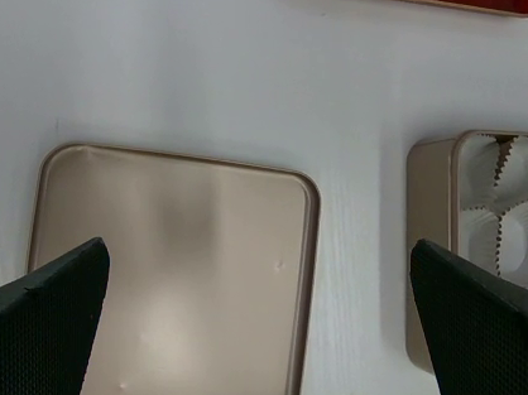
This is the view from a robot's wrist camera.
[request] Quick one: is the gripper right or left of the smooth tan lid at pixel (197, 351) in the frame?
[reply] right
[request] Would a 0.12 m forward shift leave the gripper's fingertips beyond the smooth tan lid at pixel (197, 351)? Reply YES or NO.
[reply] YES
